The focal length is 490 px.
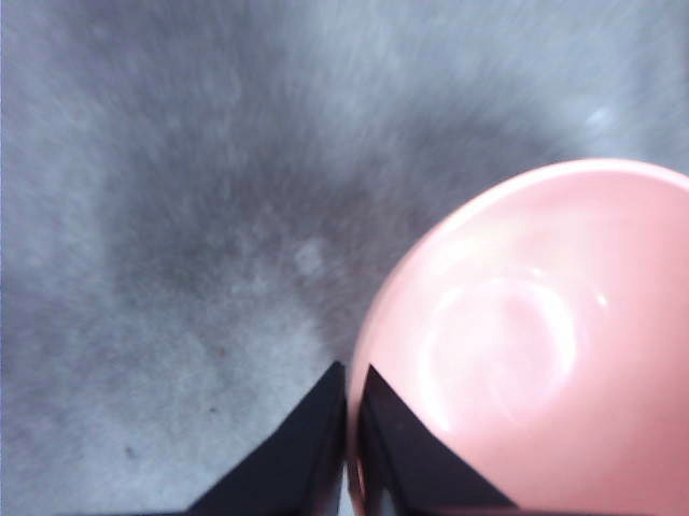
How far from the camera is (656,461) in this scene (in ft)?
0.476

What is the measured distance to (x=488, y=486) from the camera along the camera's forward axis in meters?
0.071

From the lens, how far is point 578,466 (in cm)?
15.5

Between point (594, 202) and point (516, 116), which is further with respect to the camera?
point (516, 116)

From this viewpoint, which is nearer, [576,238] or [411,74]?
[576,238]

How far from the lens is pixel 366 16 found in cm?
17.7

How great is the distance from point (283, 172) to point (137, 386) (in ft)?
0.283

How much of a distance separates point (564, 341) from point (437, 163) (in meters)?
0.077

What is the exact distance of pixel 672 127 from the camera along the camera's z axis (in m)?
0.200

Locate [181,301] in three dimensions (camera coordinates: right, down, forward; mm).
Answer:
(-57, 14, 164)

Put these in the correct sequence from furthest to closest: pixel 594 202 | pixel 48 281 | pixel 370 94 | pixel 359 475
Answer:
pixel 370 94 → pixel 48 281 → pixel 594 202 → pixel 359 475

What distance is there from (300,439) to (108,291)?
10.5 cm

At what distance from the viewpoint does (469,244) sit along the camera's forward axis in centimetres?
15.5

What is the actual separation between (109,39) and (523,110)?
0.148 m

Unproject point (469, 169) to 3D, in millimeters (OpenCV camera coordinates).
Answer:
(44, -34, 183)

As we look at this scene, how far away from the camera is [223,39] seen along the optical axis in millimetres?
168

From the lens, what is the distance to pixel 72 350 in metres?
0.158

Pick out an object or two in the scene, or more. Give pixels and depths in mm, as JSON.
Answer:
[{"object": "red bowl", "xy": [529, 345], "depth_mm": 169}]
